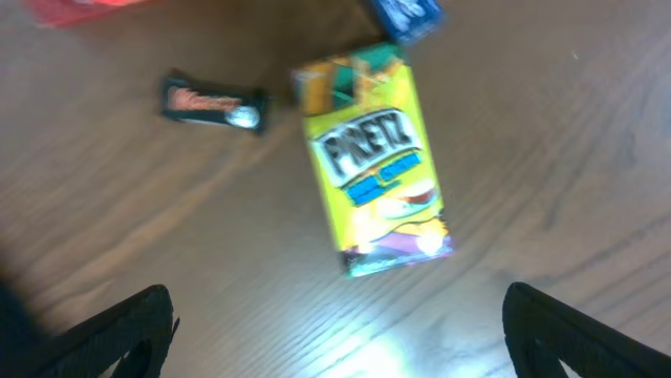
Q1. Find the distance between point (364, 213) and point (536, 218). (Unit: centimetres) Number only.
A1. 13.2

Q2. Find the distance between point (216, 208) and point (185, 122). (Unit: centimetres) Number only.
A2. 7.2

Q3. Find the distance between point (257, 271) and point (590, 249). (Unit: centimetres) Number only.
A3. 24.9

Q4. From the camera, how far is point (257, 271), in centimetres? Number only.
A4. 26.2

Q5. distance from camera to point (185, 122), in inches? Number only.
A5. 10.4

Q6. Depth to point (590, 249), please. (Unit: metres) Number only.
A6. 0.248

